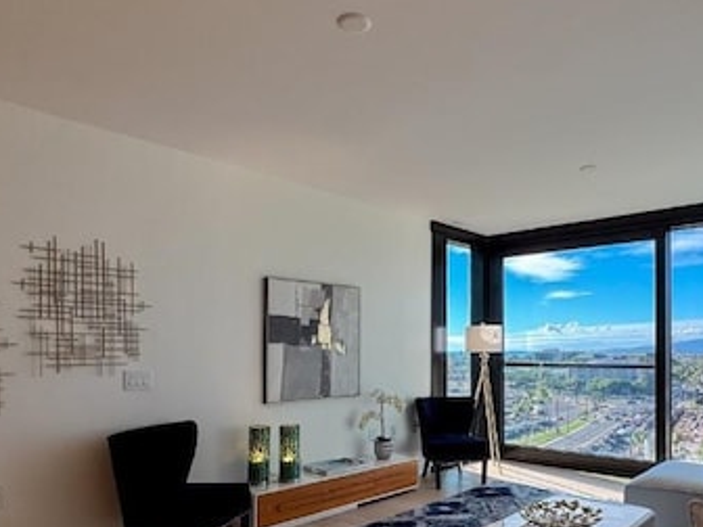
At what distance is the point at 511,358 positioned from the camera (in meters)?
6.12

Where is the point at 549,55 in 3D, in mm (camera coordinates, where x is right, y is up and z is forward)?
(910, 915, 2581)

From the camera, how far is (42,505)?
3212 millimetres

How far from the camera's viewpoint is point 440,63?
2.72 metres

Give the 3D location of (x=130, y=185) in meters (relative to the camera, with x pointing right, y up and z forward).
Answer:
(-1.32, 0.44, 3.81)

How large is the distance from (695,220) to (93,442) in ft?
16.7

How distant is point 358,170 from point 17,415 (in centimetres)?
262

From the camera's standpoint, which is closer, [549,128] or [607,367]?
[549,128]

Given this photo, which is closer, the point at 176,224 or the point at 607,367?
the point at 176,224

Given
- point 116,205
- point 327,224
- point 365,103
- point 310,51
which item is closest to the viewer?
point 310,51

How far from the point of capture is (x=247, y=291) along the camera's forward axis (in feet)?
14.0

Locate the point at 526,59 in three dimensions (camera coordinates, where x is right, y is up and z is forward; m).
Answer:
(0.82, 0.91, 2.63)

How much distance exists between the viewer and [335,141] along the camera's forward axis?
3724 millimetres

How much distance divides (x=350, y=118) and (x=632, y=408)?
391 centimetres

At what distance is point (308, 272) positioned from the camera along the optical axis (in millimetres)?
4653

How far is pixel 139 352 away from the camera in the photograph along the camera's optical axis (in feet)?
12.1

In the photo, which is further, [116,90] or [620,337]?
[620,337]

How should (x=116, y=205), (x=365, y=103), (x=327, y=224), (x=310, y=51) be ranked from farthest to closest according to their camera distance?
1. (x=327, y=224)
2. (x=116, y=205)
3. (x=365, y=103)
4. (x=310, y=51)

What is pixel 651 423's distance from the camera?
4.85 meters

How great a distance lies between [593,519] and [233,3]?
9.11 feet

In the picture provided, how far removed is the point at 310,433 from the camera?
4483mm

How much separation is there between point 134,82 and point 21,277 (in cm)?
122

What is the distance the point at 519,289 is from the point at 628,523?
385 cm
